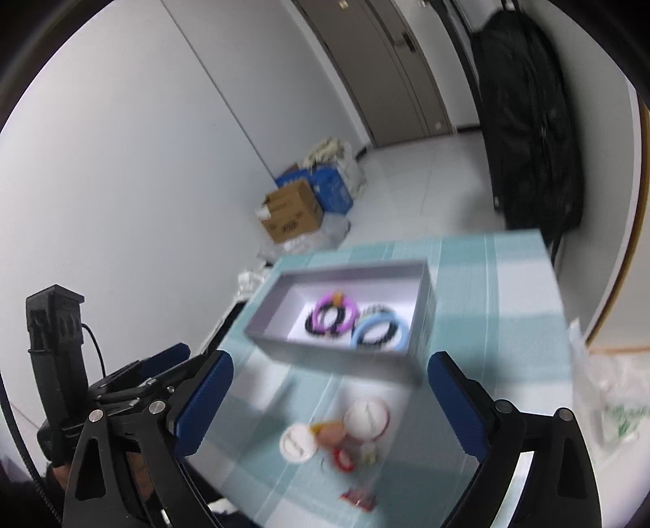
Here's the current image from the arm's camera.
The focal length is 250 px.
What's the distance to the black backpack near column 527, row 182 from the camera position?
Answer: approximately 11.7 in
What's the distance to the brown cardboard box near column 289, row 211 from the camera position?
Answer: approximately 44.6 in
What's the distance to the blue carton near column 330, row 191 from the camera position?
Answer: approximately 52.0 in
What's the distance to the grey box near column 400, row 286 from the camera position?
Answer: approximately 9.8 in
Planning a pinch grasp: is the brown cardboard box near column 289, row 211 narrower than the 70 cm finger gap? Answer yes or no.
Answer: yes
